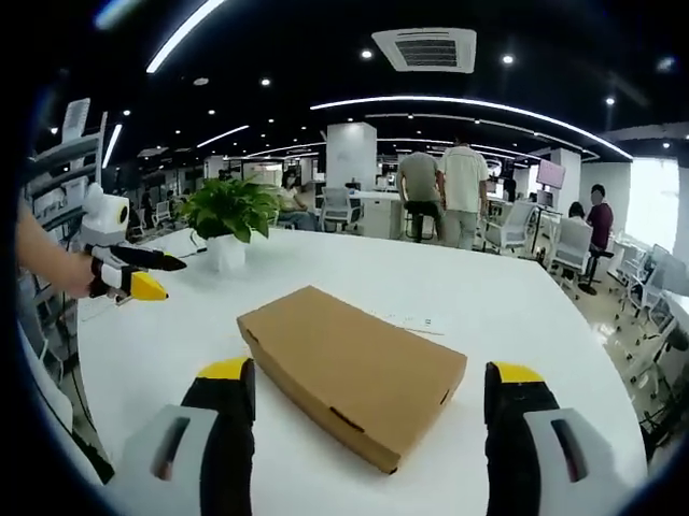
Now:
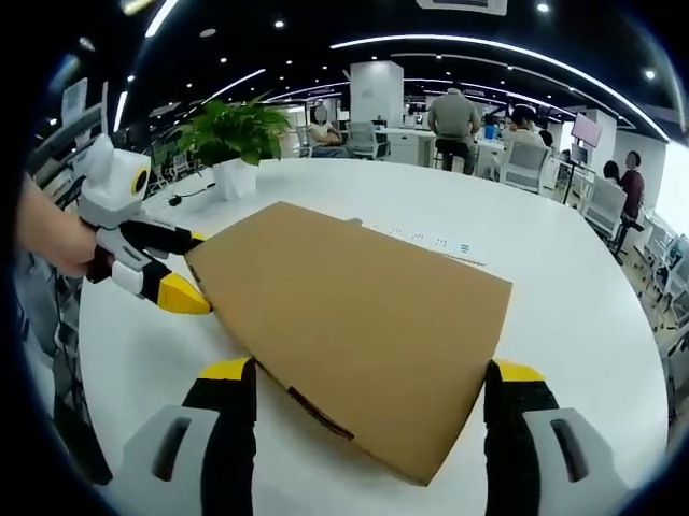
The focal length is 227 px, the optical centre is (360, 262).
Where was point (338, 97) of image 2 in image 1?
[315, 157]
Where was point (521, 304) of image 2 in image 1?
[475, 361]
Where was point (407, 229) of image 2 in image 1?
[381, 307]
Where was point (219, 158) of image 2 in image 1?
[214, 232]
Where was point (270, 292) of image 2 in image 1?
[296, 370]
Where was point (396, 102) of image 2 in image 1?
[370, 163]
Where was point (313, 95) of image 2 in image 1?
[291, 153]
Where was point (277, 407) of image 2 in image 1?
[297, 446]
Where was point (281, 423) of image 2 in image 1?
[301, 456]
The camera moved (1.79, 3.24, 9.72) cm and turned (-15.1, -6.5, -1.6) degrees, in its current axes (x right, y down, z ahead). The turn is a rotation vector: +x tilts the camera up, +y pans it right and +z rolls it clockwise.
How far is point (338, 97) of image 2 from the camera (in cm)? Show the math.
Same point in image 1: (315, 157)
Lens distortion: too large to triangulate
Estimated depth ≈ 507.9 cm
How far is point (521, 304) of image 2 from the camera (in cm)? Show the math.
Same point in image 1: (475, 361)
Lens distortion: too large to triangulate
Estimated depth ≈ 24.8 cm
